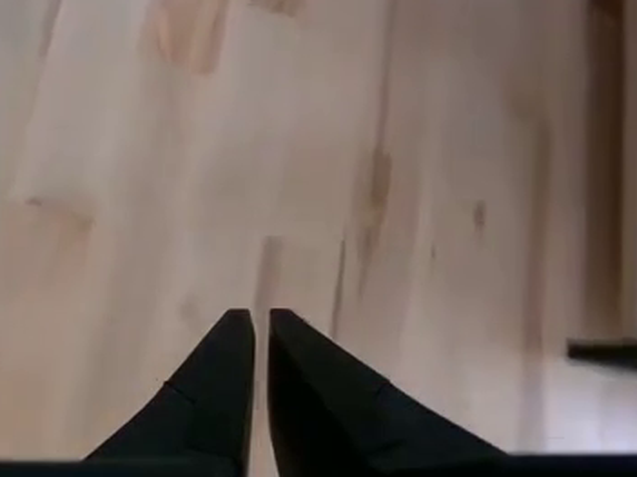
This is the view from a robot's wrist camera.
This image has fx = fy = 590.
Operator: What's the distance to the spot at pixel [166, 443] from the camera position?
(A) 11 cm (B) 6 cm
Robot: (B)
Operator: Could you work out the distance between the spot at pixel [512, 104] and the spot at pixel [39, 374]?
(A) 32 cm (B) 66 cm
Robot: (A)
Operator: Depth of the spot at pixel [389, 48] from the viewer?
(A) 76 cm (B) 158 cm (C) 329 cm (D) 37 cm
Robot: (D)
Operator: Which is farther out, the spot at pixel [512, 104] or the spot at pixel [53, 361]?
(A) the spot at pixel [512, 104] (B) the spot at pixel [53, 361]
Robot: (A)
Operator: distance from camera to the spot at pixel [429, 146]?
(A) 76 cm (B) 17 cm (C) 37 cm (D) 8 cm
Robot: (C)
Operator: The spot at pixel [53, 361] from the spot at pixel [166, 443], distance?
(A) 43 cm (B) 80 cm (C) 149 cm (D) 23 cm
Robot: (D)
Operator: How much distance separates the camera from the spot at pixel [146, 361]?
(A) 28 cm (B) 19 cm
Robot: (A)
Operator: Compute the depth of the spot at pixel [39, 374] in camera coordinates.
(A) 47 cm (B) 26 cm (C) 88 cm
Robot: (B)
